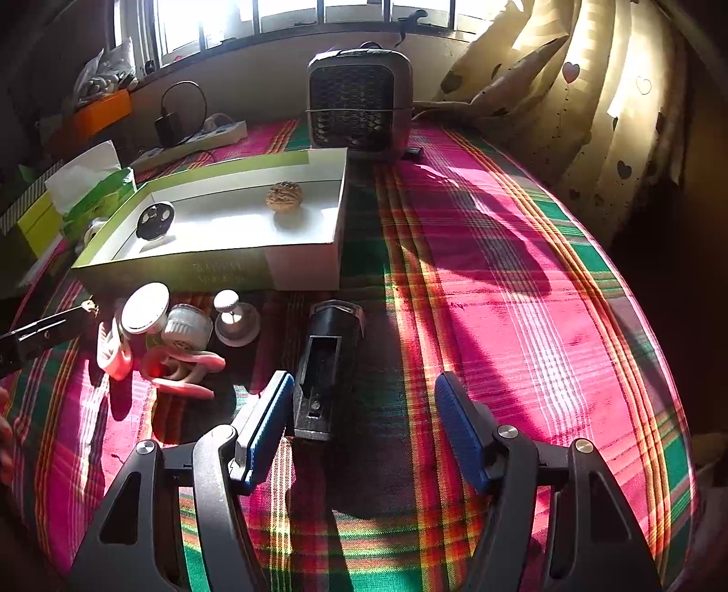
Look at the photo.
Work out whether pixel (x=544, y=499) or pixel (x=397, y=212) is the more distant one. Answer: Pixel (x=397, y=212)
From the camera, how far is pixel (x=296, y=248)? A rough figure will do. Answer: ~0.14 metres
How far does the camera sit from pixel (x=490, y=180)? A rough figure will do. Answer: ~0.27 metres
camera distance: pixel (x=205, y=328) less than pixel (x=473, y=300)? Reply YES or NO. Answer: YES
what is distance of pixel (x=257, y=291) to the camera
A rough figure will do. Answer: ~0.16 metres
